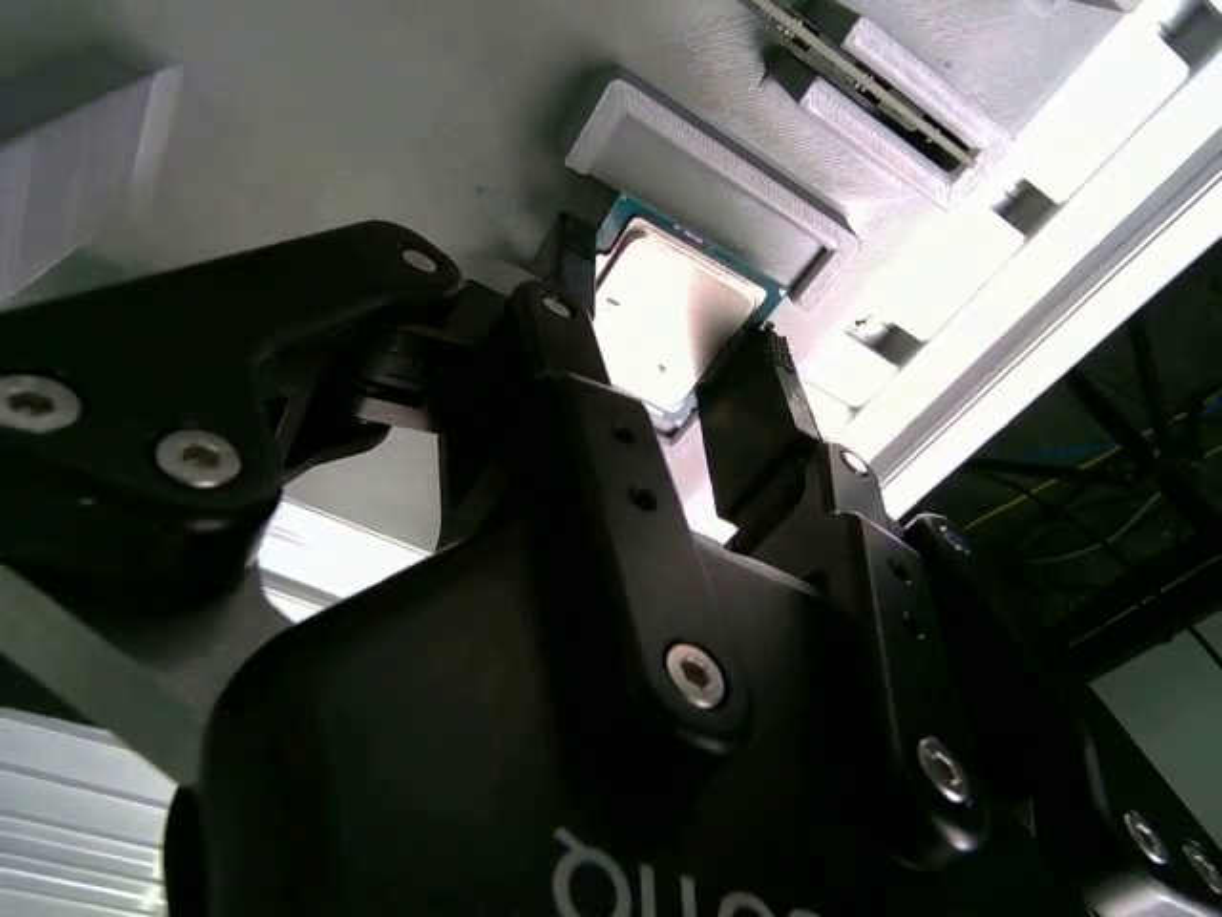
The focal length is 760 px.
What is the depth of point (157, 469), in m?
0.062
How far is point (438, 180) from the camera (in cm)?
15.0
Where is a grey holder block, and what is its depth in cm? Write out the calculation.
Location: (638, 142)
Opposite edges: (589, 114), (843, 266)
Size in pixels = √((843 − 589)² + (266 − 114)²) = 296 px
Real size ≈ 5.7 cm
Distance from the camera = focal length × real size ÷ size in pixels = 760 × 5.7 ÷ 296 = 14.6 cm
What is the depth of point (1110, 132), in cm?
15.3
